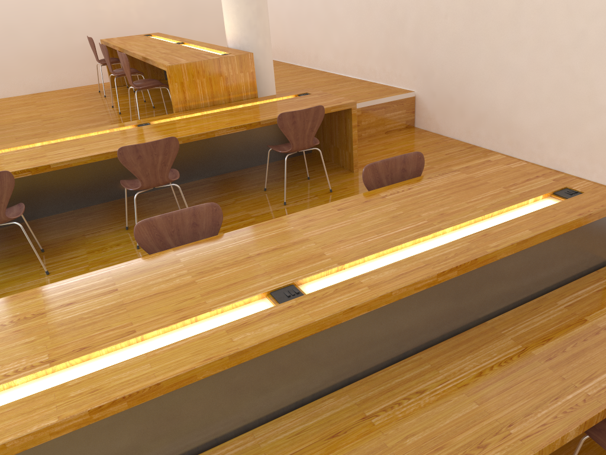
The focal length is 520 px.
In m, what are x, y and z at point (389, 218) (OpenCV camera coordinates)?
(0.37, -0.04, 2.24)

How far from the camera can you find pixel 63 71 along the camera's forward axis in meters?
7.10

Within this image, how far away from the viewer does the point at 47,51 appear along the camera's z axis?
6.94 metres

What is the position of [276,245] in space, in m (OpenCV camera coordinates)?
(-0.11, 0.07, 2.10)

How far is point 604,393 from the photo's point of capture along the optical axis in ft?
5.53

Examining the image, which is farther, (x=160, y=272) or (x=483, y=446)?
(x=160, y=272)

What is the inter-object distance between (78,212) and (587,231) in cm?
355

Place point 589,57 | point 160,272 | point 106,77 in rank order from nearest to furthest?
1. point 160,272
2. point 589,57
3. point 106,77

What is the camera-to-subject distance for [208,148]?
179 inches

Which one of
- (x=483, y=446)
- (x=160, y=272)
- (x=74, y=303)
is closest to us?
(x=483, y=446)

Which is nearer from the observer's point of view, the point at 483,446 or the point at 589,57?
the point at 483,446

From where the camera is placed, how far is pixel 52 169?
3.34 meters

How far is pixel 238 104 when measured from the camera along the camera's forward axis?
4456 mm

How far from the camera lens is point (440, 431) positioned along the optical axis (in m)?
1.60

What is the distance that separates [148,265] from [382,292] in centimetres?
90

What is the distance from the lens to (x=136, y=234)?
218 centimetres

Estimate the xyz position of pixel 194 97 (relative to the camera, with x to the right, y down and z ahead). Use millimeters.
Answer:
(-905, -1089, 4399)

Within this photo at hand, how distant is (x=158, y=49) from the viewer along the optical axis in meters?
5.25

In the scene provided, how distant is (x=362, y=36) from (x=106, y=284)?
16.3 ft

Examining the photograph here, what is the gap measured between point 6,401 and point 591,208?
7.30 ft

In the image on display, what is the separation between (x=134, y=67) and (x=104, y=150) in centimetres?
399

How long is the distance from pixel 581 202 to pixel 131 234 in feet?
9.24

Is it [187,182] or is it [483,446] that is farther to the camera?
[187,182]
